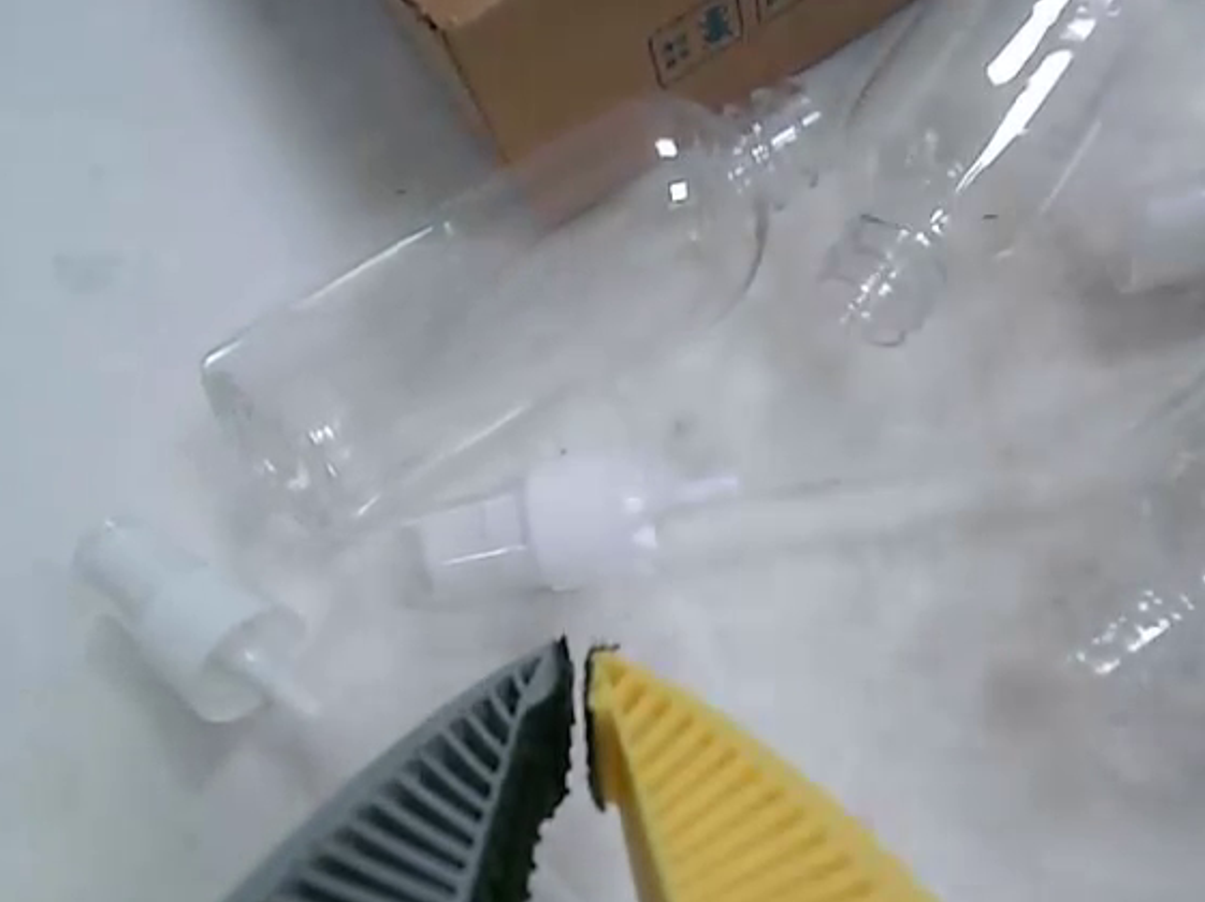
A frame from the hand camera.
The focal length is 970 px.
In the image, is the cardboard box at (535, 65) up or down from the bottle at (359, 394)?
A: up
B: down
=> A
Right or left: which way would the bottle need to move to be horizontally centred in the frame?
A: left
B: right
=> B
